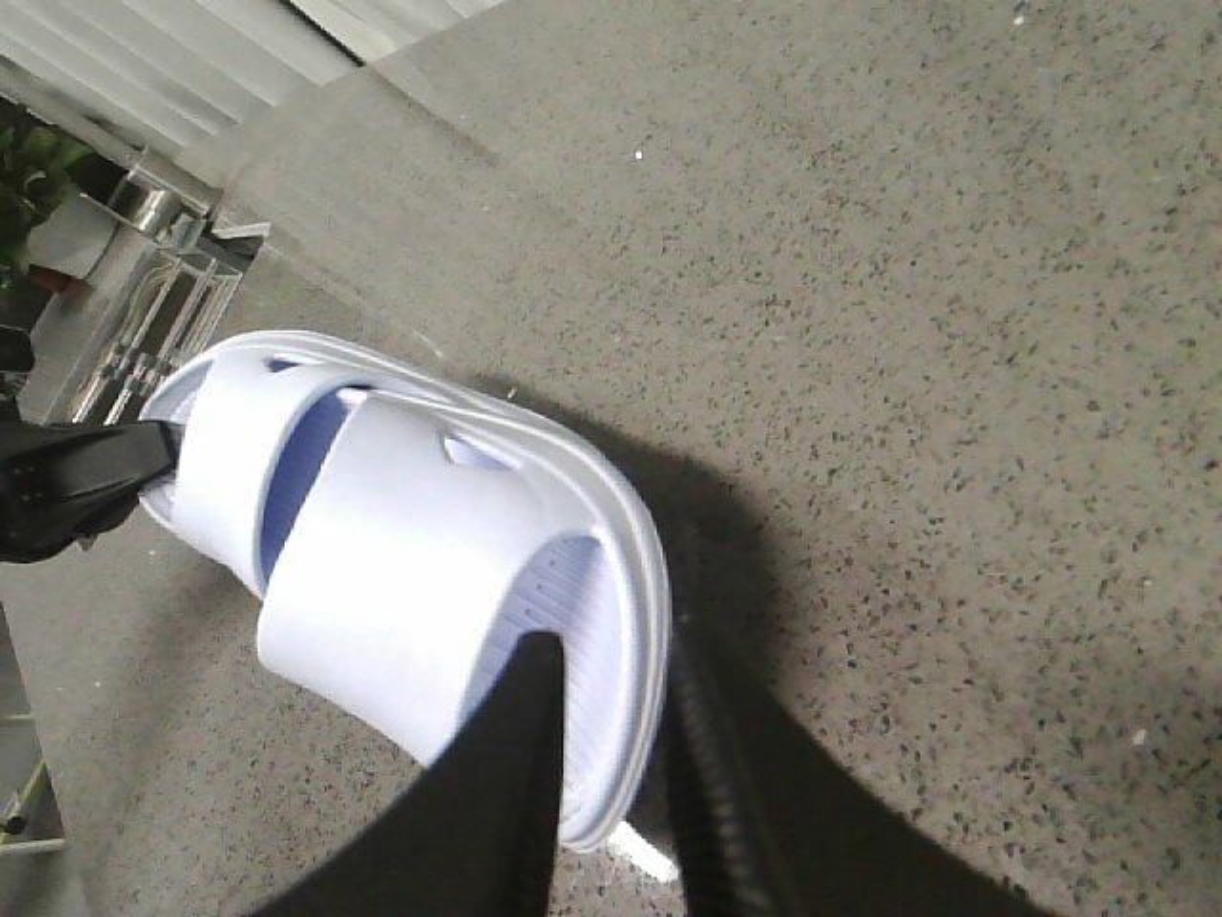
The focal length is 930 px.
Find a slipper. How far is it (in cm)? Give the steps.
Pixel: (413, 520)
Endpoints: (333, 700), (504, 402)
Size in pixels = sqrt((504 - 333)^2 + (700 - 402)^2) = 344 px
Real size ≈ 9.9 cm
Distance = focal length * real size / size in pixels = 930 * 9.9 / 344 = 26.8 cm
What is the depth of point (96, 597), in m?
0.747
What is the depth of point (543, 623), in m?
0.237
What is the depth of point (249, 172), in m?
1.065
